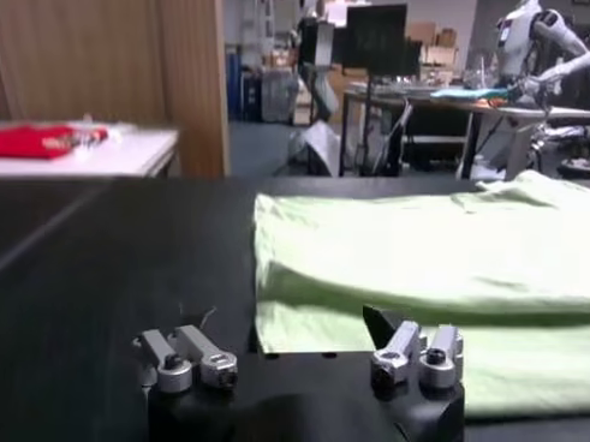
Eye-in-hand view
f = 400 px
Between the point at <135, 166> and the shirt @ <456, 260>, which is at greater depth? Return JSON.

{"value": "point at <135, 166>"}

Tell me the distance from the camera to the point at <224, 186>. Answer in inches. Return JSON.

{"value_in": 22}

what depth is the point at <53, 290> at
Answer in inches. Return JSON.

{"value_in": 12}

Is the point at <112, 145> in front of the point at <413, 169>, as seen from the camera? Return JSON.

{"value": true}

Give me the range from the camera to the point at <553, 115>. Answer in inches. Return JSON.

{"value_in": 59}

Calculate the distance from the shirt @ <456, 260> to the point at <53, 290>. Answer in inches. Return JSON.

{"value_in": 14}

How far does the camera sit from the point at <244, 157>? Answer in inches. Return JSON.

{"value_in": 164}

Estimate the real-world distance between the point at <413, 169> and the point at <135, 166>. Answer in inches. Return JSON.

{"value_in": 136}

